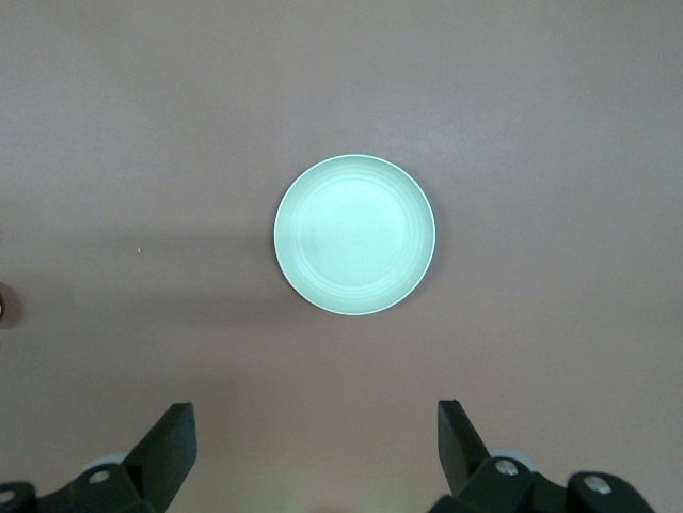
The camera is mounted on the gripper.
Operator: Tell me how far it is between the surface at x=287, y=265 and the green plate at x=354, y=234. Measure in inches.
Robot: Roughly 4.1 in
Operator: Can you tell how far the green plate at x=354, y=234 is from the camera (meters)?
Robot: Roughly 0.590 m
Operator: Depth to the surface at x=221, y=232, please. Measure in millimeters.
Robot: Roughly 596 mm
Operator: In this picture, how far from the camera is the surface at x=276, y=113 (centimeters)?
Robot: Roughly 56.6 cm
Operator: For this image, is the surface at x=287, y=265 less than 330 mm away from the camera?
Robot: Nope
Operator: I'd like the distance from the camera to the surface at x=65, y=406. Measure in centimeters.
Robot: Roughly 64.5 cm
